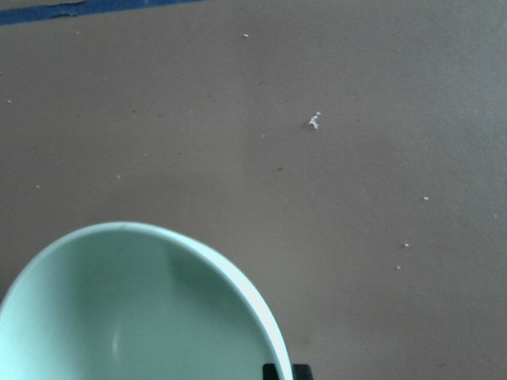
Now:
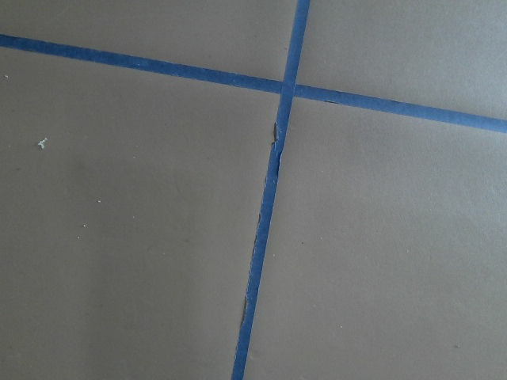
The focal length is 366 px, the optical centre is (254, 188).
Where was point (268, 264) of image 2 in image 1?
out of view
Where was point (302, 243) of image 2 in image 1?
out of view
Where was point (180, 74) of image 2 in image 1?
out of view
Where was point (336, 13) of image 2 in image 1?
out of view
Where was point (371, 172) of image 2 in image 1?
out of view
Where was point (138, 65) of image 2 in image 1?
out of view
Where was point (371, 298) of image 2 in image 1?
out of view
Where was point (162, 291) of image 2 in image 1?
out of view
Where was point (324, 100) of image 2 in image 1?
out of view
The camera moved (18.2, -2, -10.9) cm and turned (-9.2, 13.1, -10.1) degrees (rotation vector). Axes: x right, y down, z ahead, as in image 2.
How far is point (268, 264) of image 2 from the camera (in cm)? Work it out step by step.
In image 1: out of view, so can't triangulate
Depth ≈ 30.7 cm
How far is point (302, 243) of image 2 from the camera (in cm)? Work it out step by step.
In image 1: out of view, so can't triangulate
Depth ≈ 30.5 cm
